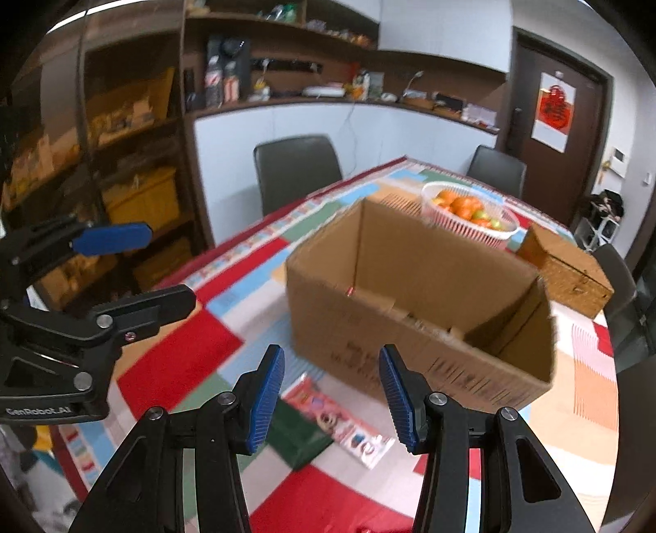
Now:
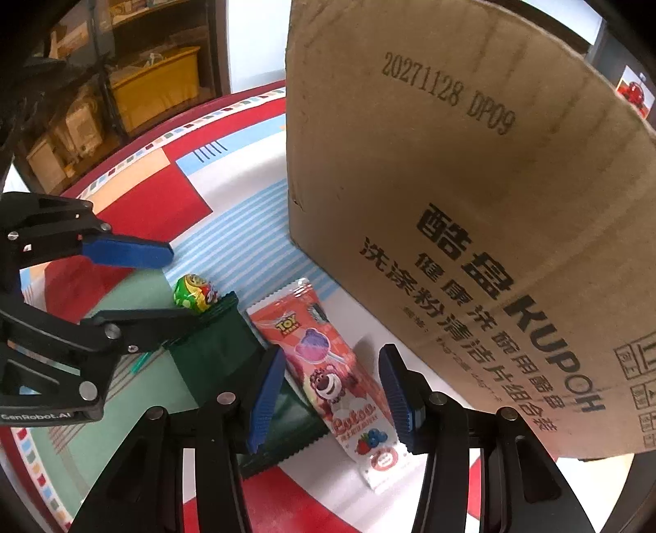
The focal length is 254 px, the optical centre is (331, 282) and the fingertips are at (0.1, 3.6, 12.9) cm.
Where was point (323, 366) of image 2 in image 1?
[324, 411]
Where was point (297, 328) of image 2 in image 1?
[308, 397]
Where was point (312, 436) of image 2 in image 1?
[327, 445]
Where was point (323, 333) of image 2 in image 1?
[321, 397]
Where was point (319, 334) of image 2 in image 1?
[319, 398]
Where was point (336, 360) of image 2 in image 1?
[330, 407]
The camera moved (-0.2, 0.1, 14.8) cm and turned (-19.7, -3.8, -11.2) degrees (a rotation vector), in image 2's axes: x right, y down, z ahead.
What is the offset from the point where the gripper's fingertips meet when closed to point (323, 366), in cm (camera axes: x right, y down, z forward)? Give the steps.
In image 1: (324, 411)
Lens distortion: too large to triangulate
Depth ≈ 12.2 cm
Right of the camera ≈ -0.4 cm
Down from the camera ≈ 4.2 cm
Offset = (right, down, depth) - fingertips = (-0.4, 4.2, 12.2) - (0.1, 3.6, 12.9) = (-0.5, 0.6, -0.7) cm
Would closing now pinch that exact spot? yes
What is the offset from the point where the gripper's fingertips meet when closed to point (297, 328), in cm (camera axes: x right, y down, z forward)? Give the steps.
In image 1: (308, 397)
Lens distortion: too large to triangulate
Depth ≈ 13.1 cm
Right of the camera = (x - centre x) · depth / focal length = (297 - 331) · 13.1 / 254 = -1.8 cm
Down from the camera = (y - centre y) · depth / focal length = (328 - 282) · 13.1 / 254 = 2.4 cm
Offset = (right, down, depth) - fingertips = (-1.8, 2.4, 13.1) - (0.1, 3.6, 12.9) = (-1.9, -1.2, 0.2) cm
Would closing now pinch that exact spot? maybe
